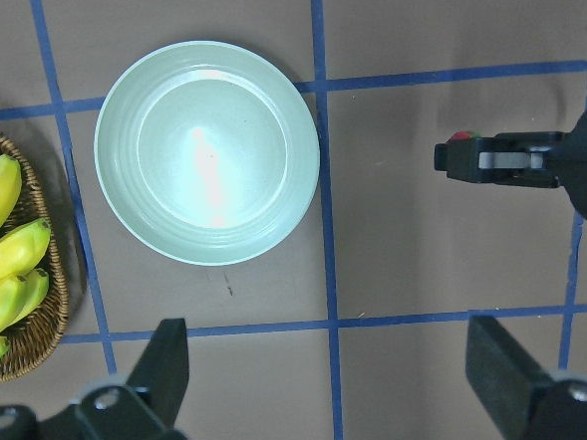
Operator: Compute the depth of the spot at pixel [62, 183] in camera coordinates.
Robot: about 43.8 cm
Operator: Estimate the camera's range to the spot at pixel [481, 131].
Robot: about 41.9 cm
Operator: How far is it from the spot at pixel [62, 183] over to the spot at pixel [356, 322]?
Robot: about 31.6 cm
Operator: Guess how far the spot at pixel [83, 338] is from the lens.
Robot: about 48.6 cm
Operator: Distance of the spot at pixel [346, 272] from the lens?
Robot: about 46.1 cm
Operator: What's the depth of the spot at pixel [107, 432] in this frame?
Robot: about 8.8 cm
Operator: is the spot at pixel [442, 266] further away than 70 cm from cam
True or false?
Robot: false
Operator: Q: distance between the spot at pixel [107, 432] and the spot at pixel [481, 131]?
Robot: about 40.8 cm
